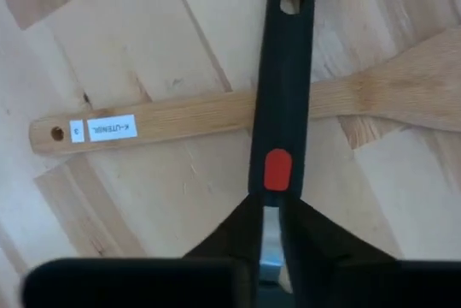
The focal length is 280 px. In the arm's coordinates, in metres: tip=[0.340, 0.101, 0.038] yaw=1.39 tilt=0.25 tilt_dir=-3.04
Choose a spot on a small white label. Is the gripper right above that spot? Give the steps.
Small white label: pixel (114, 127)
Where the gripper would land: (269, 178)
Error right in the picture ≈ -0.086 m
Error up in the picture ≈ 0.028 m
Picture right, in the arm's axes = (cos(yaw), sin(yaw)) = (cos(1.39), sin(1.39)) = (0.180, 0.984)
Picture up, in the arm's axes = (-sin(yaw), cos(yaw)) = (-0.984, 0.180)
Move = error right * picture right + error up * picture up = -0.086 * (0.180, 0.984) + 0.028 * (-0.984, 0.180) = (-0.043, -0.080) m
Goal = tip + move = (0.340, 0.101) + (-0.043, -0.080) = (0.297, 0.021) m
Length of the move = sqrt((-0.043)^2 + (-0.080)^2) = 0.091 m
Lined up (within 0.02 m)? 0.091 >= 0.02, so no
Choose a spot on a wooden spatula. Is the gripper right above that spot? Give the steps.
Wooden spatula: pixel (445, 88)
Where the gripper would land: (269, 178)
Error right in the picture ≈ 0.091 m
Error up in the picture ≈ 0.050 m
Picture right, in the arm's axes = (cos(yaw), sin(yaw)) = (cos(1.39), sin(1.39)) = (0.180, 0.984)
Picture up, in the arm's axes = (-sin(yaw), cos(yaw)) = (-0.984, 0.180)
Move = error right * picture right + error up * picture up = 0.091 * (0.180, 0.984) + 0.050 * (-0.984, 0.180) = (-0.033, 0.099) m
Goal = tip + move = (0.340, 0.101) + (-0.033, 0.099) = (0.307, 0.200) m
Length of the move = sqrt((-0.033)^2 + 0.099^2) = 0.104 m
Lined up (within 0.02 m)? 0.104 >= 0.02, so no
